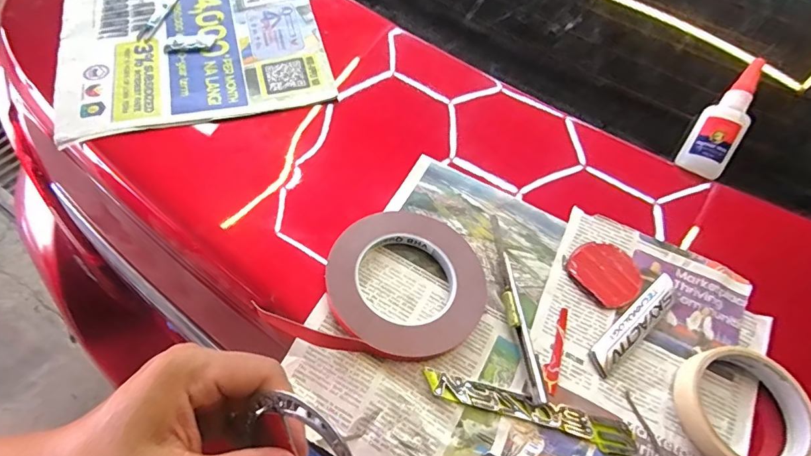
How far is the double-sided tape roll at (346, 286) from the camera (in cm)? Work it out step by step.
Endpoints: (252, 302), (486, 302)
Real size ≈ 18.5 cm
Size in the image = 486 - 252 = 234 px
Focal length ≈ 450 px
Distance = focal length · real size / size in the image = 450 · 18.5 / 234 = 35.6 cm
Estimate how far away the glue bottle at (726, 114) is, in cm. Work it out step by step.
Endpoints: (763, 58), (693, 174)
Real size ≈ 12.6 cm
Size in the image = √((763 - 693)² + (174 - 58)²) = 135 px
Distance = focal length · real size / size in the image = 450 · 12.6 / 135 = 42.0 cm
